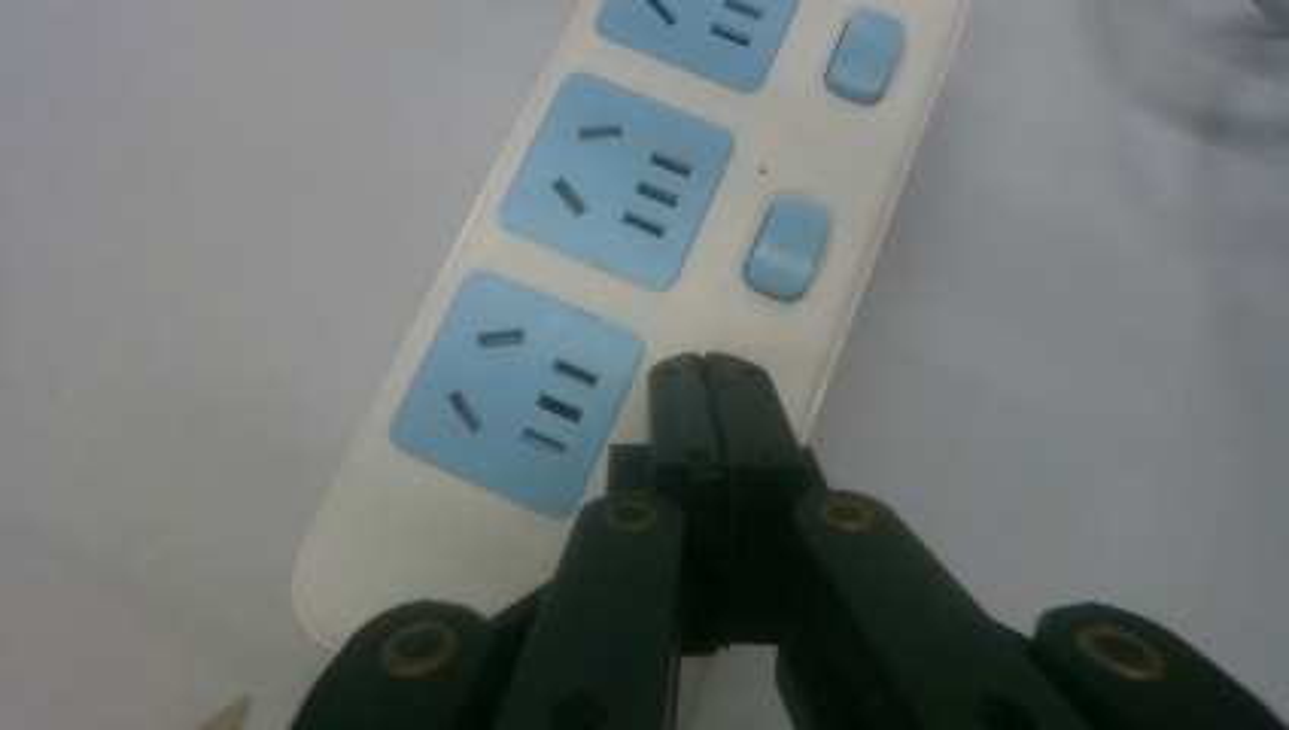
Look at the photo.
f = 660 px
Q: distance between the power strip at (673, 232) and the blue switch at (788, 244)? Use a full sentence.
A string stretched from the power strip at (673, 232) to the blue switch at (788, 244) would measure 2.0 cm.
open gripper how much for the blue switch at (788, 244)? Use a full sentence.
The blue switch at (788, 244) measures 1.1 cm across.
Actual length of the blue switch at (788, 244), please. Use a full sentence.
Physically, the blue switch at (788, 244) is about 1.8 cm in length.
